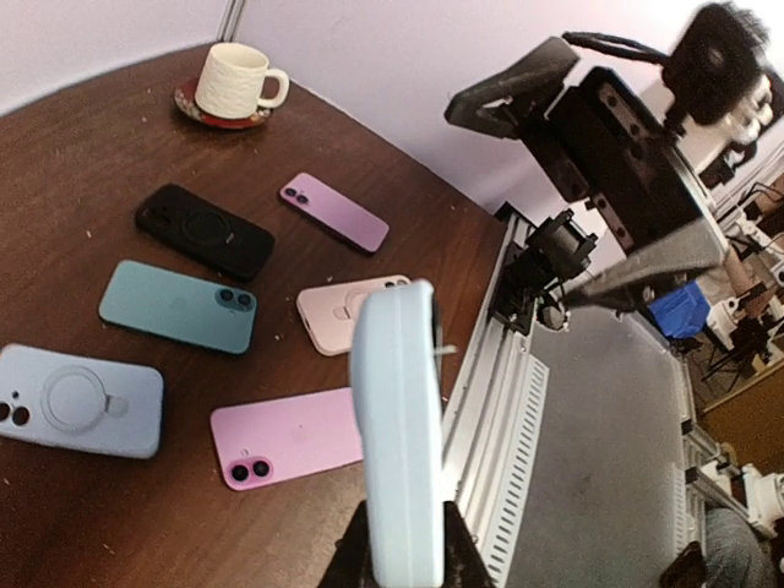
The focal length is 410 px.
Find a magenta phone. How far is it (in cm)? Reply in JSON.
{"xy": [306, 192], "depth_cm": 51.6}
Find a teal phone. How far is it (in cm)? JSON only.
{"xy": [148, 299], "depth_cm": 32.9}
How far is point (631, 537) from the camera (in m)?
0.445
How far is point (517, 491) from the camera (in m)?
0.410
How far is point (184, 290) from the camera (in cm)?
35.3
